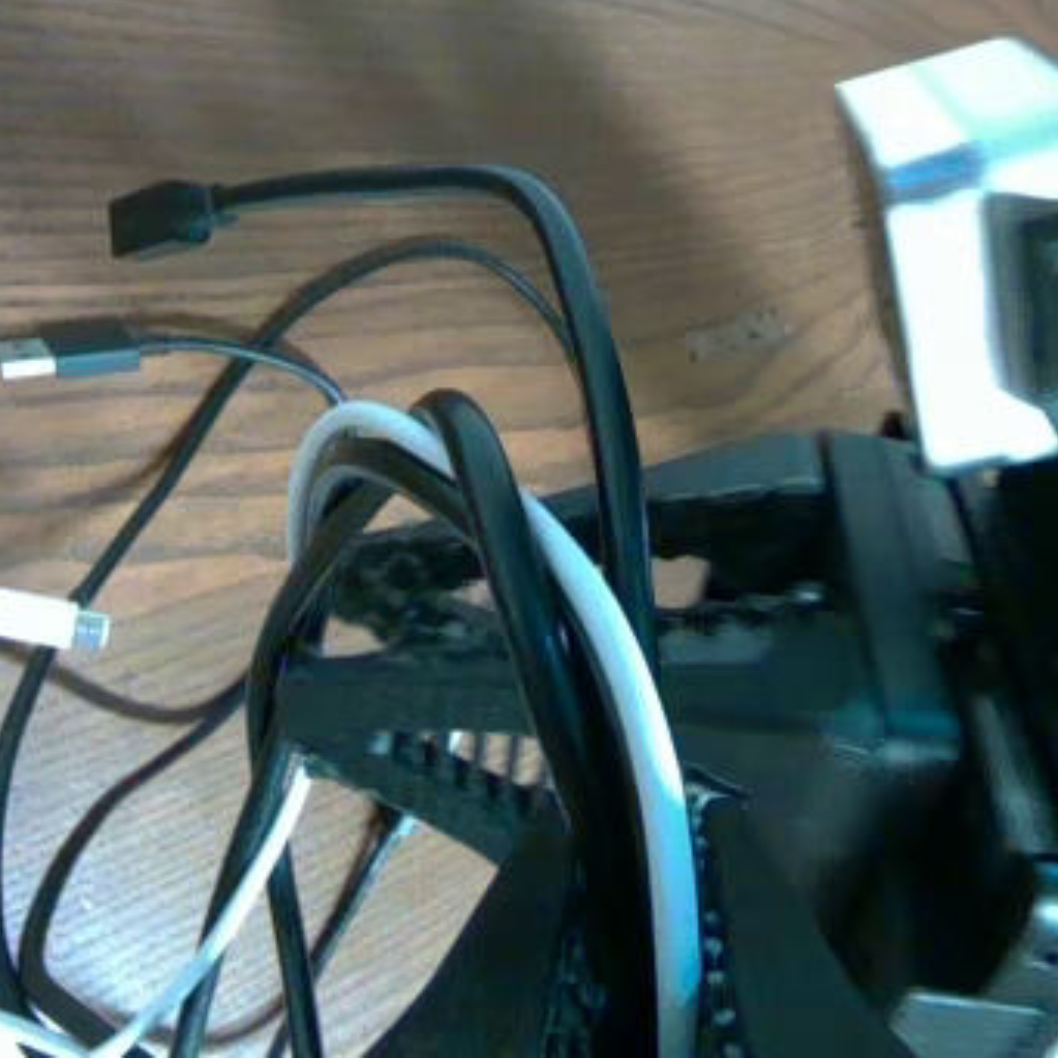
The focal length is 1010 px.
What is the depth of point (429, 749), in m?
0.145
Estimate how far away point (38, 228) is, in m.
0.268
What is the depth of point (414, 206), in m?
0.355
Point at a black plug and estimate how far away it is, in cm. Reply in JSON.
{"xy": [162, 218], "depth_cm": 28.4}
